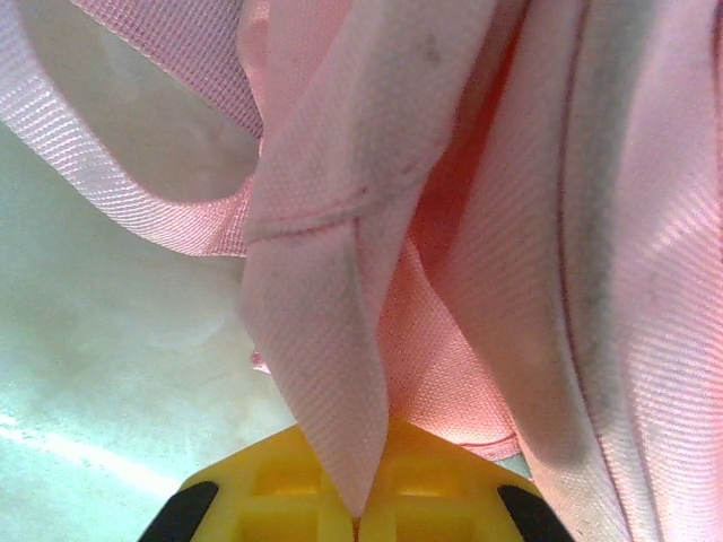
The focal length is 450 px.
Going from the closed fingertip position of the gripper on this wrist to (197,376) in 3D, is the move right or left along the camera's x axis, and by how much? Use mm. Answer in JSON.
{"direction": "left", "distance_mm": 45}

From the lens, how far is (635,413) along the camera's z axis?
0.074m

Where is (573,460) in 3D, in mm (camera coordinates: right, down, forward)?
(39, 33, 79)

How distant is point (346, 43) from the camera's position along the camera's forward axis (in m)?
0.062

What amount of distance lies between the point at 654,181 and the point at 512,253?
2.2cm

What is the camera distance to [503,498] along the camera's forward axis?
0.061 metres

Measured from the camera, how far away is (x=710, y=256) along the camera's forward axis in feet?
0.231

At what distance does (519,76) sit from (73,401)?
0.123 meters

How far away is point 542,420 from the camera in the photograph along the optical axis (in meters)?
0.080

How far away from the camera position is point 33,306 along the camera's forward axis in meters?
0.104

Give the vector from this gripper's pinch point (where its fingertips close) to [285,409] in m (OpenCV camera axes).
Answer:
(-0.023, 0.009, 0.049)

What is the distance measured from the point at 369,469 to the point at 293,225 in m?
0.037

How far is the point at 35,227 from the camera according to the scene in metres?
0.101

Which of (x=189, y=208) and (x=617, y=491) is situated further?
(x=189, y=208)

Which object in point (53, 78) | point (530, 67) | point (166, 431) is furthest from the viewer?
point (166, 431)

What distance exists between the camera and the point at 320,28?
75mm

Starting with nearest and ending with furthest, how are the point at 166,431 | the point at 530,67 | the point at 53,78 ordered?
the point at 530,67, the point at 53,78, the point at 166,431

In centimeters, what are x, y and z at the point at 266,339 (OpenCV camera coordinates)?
(-1.4, 1.0, 6.9)

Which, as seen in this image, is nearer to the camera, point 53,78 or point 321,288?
point 321,288

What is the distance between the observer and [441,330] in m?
0.096

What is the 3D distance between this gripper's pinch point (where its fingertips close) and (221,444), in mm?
60

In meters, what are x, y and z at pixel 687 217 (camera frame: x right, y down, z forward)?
(0.051, -0.009, 0.067)

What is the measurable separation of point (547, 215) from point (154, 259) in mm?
94

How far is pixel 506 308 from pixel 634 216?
0.076 feet

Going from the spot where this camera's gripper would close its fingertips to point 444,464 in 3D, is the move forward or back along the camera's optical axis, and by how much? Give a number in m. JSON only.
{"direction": "back", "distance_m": 0.023}

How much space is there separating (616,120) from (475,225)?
2.4cm

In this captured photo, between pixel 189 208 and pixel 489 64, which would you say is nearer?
pixel 489 64
